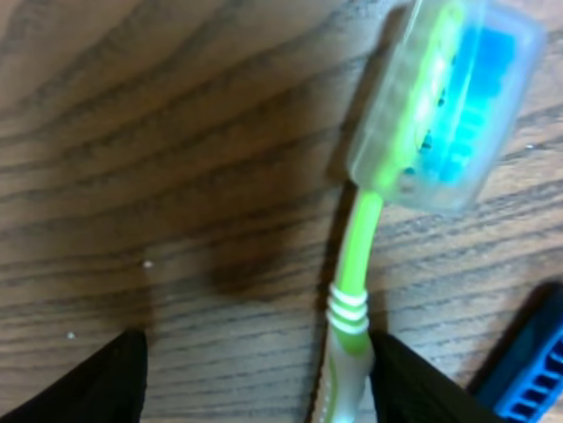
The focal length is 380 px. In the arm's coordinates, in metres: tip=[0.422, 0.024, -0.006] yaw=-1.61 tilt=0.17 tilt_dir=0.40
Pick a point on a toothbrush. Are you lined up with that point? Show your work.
Toothbrush: at (424, 152)
Where the gripper would land: (261, 338)
Error right in the image: about 0.030 m
Error up in the image: about 0.050 m
Image right, in the arm's axes = (cos(yaw), sin(yaw)) = (cos(-1.61), sin(-1.61)) = (-0.039, -0.999)
Image up, in the arm's axes = (-sin(yaw), cos(yaw)) = (0.999, -0.039)
Move = error right * image right + error up * image up = 0.030 * (-0.039, -0.999) + 0.050 * (0.999, -0.039) = (0.049, -0.032) m
Target = tip + move = (0.422, 0.024) + (0.049, -0.032) = (0.471, -0.008) m
Distance to move = sqrt(0.049^2 + (-0.032)^2) = 0.059 m
Lined up (within 0.02 m)? 0.059 >= 0.02, so no
